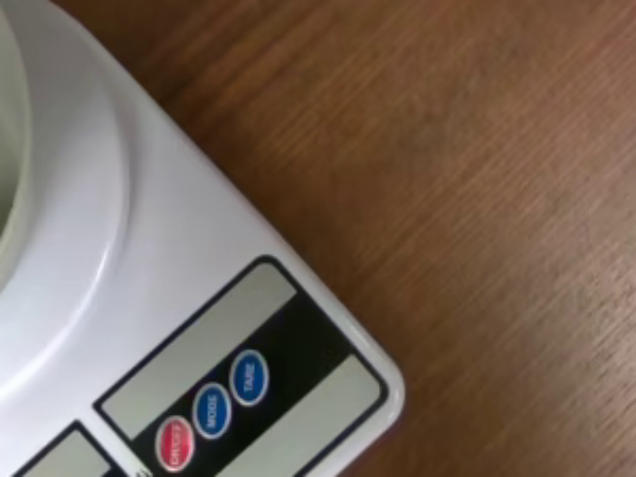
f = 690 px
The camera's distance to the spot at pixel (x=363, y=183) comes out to 23 cm.
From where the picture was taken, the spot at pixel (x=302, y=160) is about 23 cm away.
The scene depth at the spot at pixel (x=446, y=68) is 24 cm.
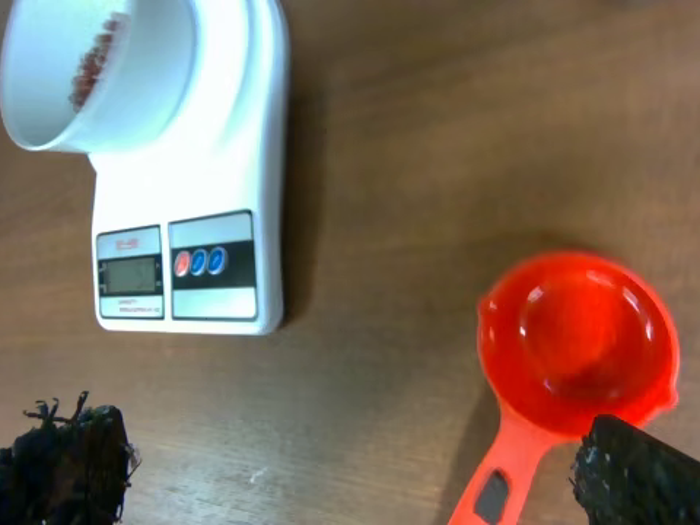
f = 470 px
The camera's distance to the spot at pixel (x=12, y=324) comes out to 41 cm.
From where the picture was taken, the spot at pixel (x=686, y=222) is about 16 cm away.
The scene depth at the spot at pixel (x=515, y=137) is 19 cm.
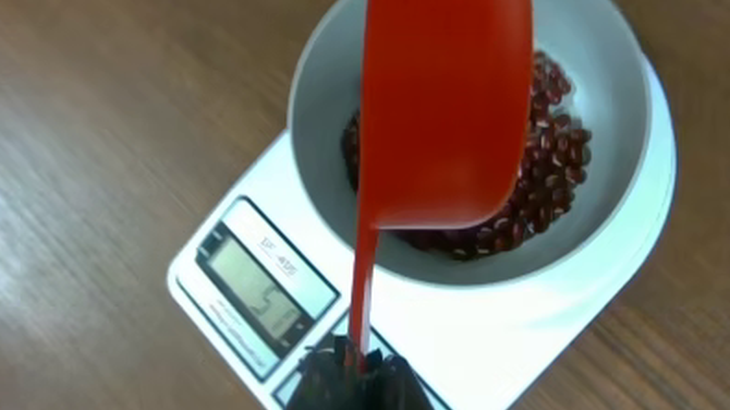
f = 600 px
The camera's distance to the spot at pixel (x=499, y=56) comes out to 10 cm.
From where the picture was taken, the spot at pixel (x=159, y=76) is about 33 cm away.
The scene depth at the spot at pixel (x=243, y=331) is 28 cm.
